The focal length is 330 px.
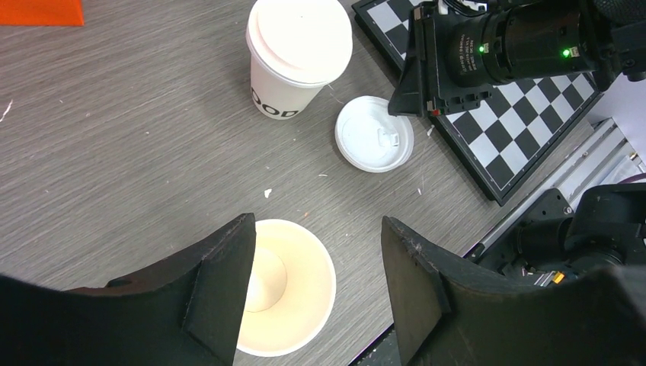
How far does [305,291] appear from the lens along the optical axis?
231mm

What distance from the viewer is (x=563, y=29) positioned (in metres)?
0.20

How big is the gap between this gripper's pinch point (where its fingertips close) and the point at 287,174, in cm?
21.2

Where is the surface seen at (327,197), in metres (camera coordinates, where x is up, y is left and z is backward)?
(-0.014, -0.005, -0.364)

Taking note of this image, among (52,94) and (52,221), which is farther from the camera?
(52,94)

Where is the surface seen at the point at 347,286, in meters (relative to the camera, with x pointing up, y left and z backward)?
(-0.107, -0.027, -0.349)

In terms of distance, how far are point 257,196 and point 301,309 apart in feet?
0.48

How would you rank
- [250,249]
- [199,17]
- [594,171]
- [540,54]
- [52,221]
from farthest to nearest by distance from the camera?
[594,171] > [199,17] > [52,221] > [540,54] > [250,249]

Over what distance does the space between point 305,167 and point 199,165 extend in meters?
0.11

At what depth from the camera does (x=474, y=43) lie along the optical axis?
0.26 m

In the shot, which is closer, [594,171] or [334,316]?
[334,316]

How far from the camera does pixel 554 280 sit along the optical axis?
44.5 cm

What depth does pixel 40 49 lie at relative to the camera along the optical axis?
308 millimetres

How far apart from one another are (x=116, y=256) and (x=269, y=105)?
0.20m

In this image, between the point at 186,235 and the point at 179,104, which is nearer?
the point at 186,235

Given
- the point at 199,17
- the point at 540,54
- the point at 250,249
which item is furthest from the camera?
the point at 199,17

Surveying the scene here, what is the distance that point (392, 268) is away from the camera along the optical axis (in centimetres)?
12.3

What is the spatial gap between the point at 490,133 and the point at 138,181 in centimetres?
42.0

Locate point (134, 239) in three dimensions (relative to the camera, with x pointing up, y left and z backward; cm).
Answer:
(-4.9, 17.1, -29.7)

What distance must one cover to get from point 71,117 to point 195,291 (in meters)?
0.32

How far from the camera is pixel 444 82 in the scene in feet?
0.95

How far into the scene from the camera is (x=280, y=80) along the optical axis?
267 mm

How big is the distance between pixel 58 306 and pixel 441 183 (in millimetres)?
418

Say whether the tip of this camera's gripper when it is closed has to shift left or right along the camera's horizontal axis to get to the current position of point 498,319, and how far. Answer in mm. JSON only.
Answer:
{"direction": "right", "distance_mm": 30}

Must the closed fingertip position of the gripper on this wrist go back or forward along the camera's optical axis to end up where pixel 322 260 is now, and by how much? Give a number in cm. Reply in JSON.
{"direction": "forward", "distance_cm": 8.3}

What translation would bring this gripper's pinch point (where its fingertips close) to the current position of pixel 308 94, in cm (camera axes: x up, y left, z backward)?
(10.1, 1.0, -15.1)

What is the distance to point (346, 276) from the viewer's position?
351mm
